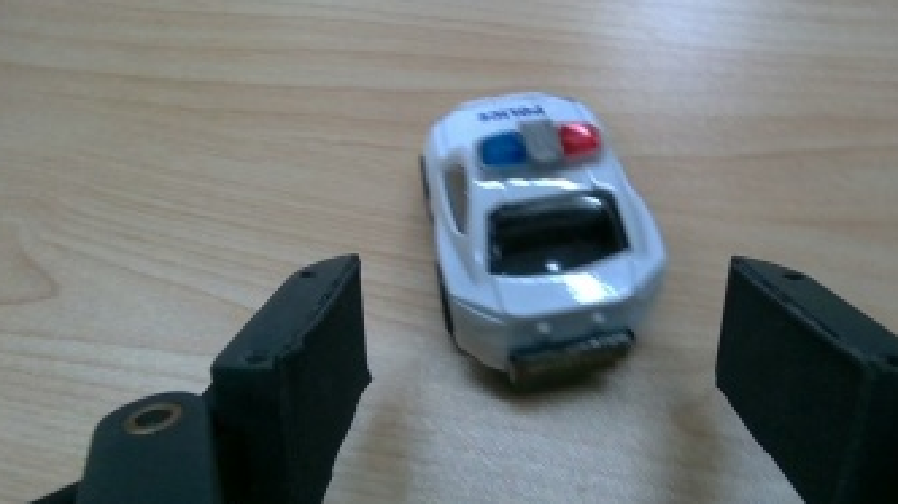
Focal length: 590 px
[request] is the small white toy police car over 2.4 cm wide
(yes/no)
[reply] yes
